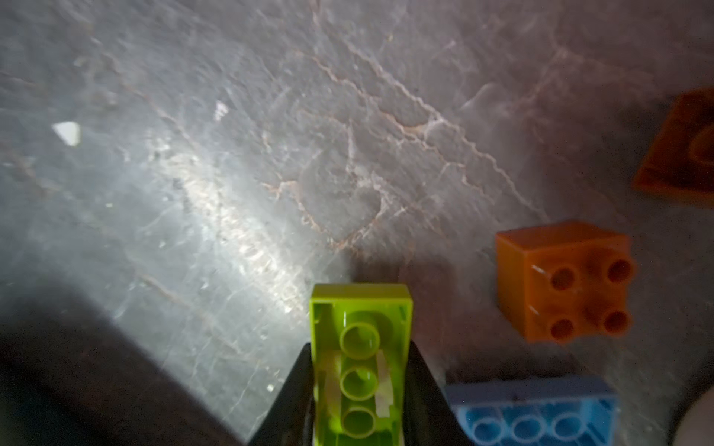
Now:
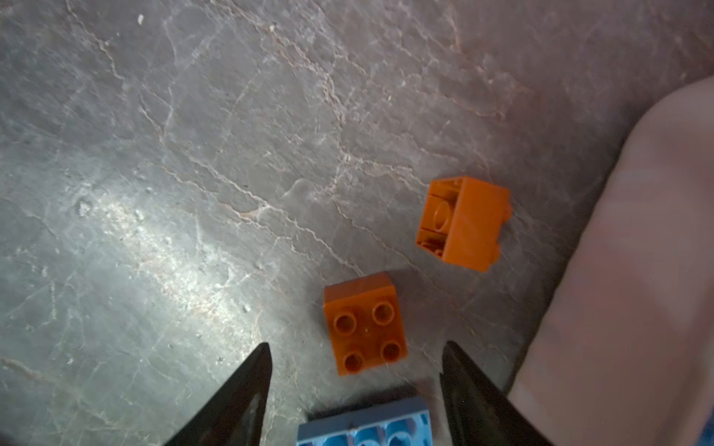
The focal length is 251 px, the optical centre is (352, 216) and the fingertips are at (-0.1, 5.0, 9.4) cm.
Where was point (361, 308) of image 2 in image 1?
[588, 261]
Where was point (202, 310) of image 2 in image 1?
[345, 246]
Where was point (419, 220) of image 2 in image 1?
[645, 153]
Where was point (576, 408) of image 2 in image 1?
out of view
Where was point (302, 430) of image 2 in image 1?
[450, 393]
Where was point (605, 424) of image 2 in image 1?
out of view
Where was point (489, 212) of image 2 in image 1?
out of view
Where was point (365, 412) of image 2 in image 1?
[527, 385]
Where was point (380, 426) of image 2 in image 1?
[550, 403]
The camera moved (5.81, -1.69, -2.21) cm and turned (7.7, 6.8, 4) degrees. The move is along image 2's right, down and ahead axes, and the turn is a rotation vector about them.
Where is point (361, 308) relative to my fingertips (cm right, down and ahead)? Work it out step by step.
In image 1: (588, 261)
Lens distortion: small
Without the rotation = (588, 261) rotated by (-7.7, -6.8, -4) degrees = (546, 276)
Shift in x = 546 − 361 = 185 px
Pixels from centre = 546 − 352 = 194 px
Depth = (focal length × move right − pixels from centre × move ahead) / shift = (251 × 5.81 − 194 × (-2.21)) / 185 = (1458.31 − (-428.74)) / 185 = 1887.05 / 185 = 10.2 cm
Right of the camera ≈ 0.3 cm
Down from the camera ≈ 3.5 cm
From the fingertips = (right, down, depth) − fingertips = (0.3, 3.5, 10.2) − (-0.1, 5.0, 9.4) = (0.4, -1.5, 0.8) cm
If I closed now, would that point be between the fingertips? maybe
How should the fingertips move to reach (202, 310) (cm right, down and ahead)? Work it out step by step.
In image 1: (345, 246)
Lens distortion: small
Without the rotation = (345, 246) rotated by (-7.7, -6.8, -4) degrees = (318, 283)
Shift in x = 318 − 202 = 116 px
Pixels from centre = 318 − 352 = -34 px
Depth = (focal length × move right − pixels from centre × move ahead) / shift = (251 × 5.81 − (-34) × (-2.21)) / 116 = (1458.31 − 75.14) / 116 = 1383.17 / 116 = 11.9 cm
Right of the camera ≈ -7.2 cm
Down from the camera ≈ 4.2 cm
From the fingertips = (right, down, depth) − fingertips = (-7.2, 4.2, 11.9) − (-0.1, 5.0, 9.4) = (-7.1, -0.8, 2.5) cm
If I closed now, would that point be between the fingertips? no
